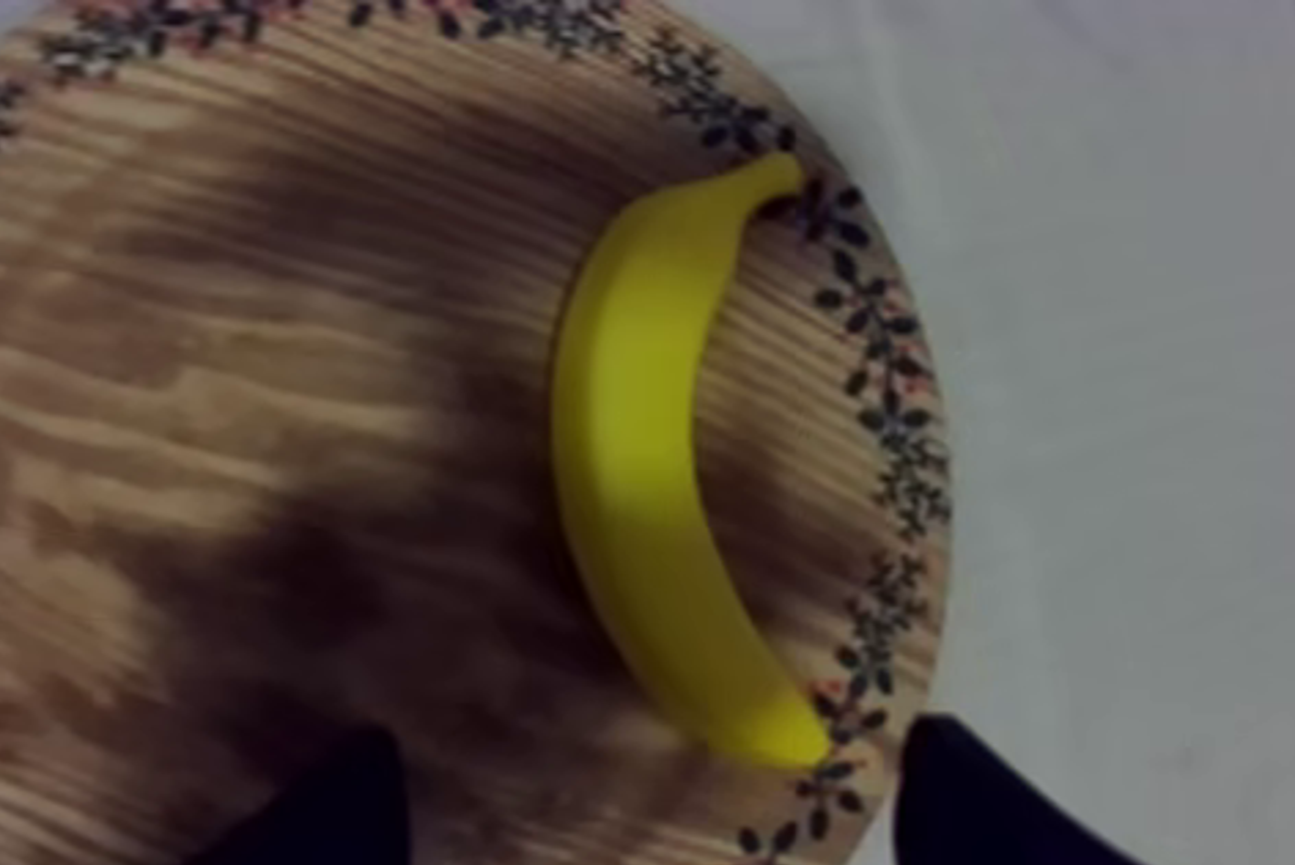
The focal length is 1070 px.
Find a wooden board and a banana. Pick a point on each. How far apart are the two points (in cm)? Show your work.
Wooden board: pixel (168, 542), depth ≈ 22.6 cm
Banana: pixel (654, 278), depth ≈ 22.6 cm
Offset in the image plane ≈ 12.6 cm
Depth offset = 22.6 - 22.6 = 0.0 cm
Straight-line distance = sqrt(offset in the image plane^2 + depth offset^2) = sqrt(12.6^2 + 0.0^2) = 12.6 cm
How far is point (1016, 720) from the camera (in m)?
0.292
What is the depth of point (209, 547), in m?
0.229
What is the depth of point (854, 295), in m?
0.261
